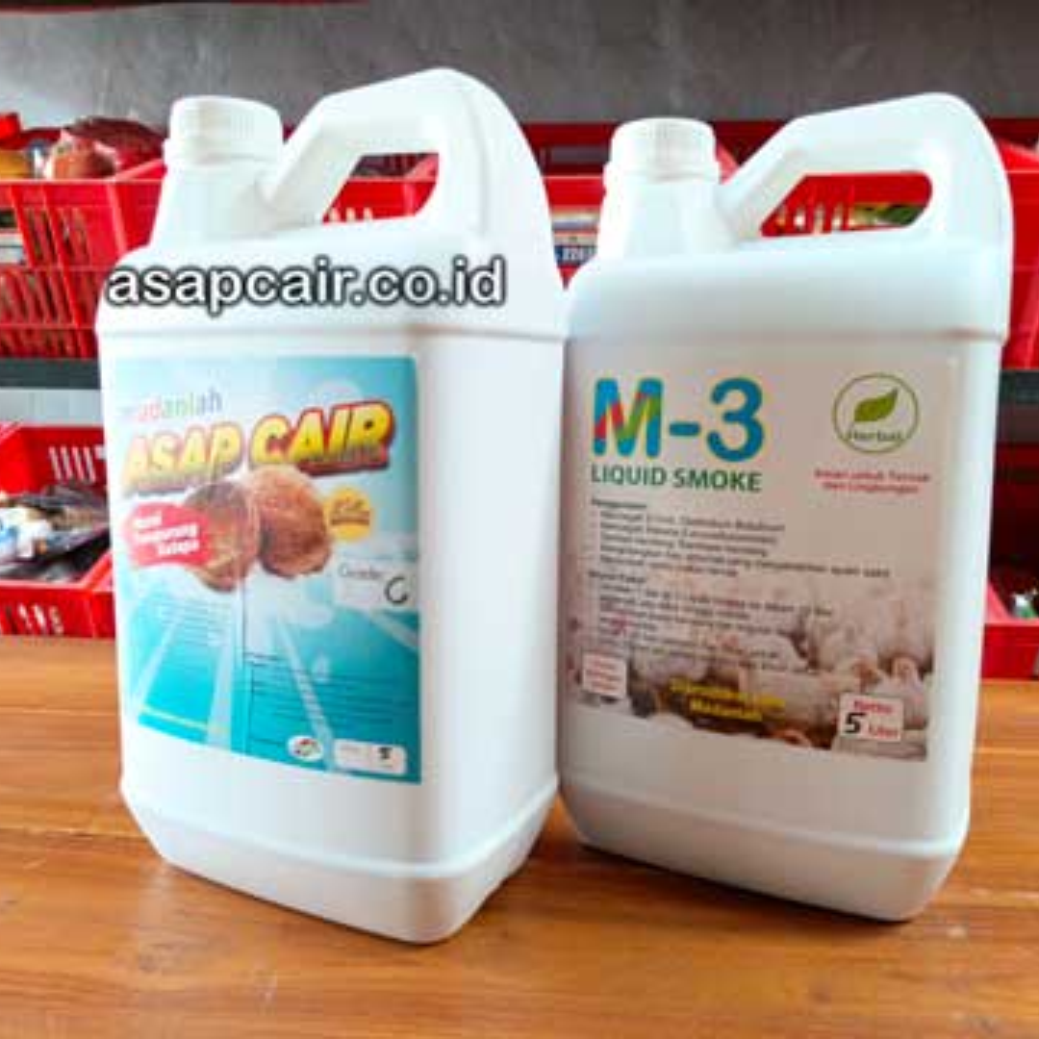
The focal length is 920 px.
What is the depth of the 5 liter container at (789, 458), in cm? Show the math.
Edge pixels: (810, 114), (747, 890)
Actual span ≈ 35.4 cm
Span in pixels = √((810 − 747)² + (890 − 114)²) = 779 px
Depth = focal length × actual span ÷ span in pixels = 920 × 35.4 ÷ 779 = 41.8 cm
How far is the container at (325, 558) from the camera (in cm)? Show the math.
Edge pixels: (418, 70), (412, 942)
Actual span ≈ 37.6 cm
Span in pixels = √((418 − 412)² + (942 − 70)²) = 872 px
Depth = focal length × actual span ÷ span in pixels = 920 × 37.6 ÷ 872 = 39.7 cm
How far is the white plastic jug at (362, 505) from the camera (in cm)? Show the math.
Edge pixels: (394, 76), (394, 940)
Actual span ≈ 37.2 cm
Span in pixels = 940 − 76 = 864 px
Depth = focal length × actual span ÷ span in pixels = 920 × 37.2 ÷ 864 = 39.6 cm
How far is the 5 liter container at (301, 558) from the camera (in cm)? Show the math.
Edge pixels: (415, 70), (415, 942)
Actual span ≈ 37.6 cm
Span in pixels = 942 − 70 = 872 px
Depth = focal length × actual span ÷ span in pixels = 920 × 37.6 ÷ 872 = 39.7 cm
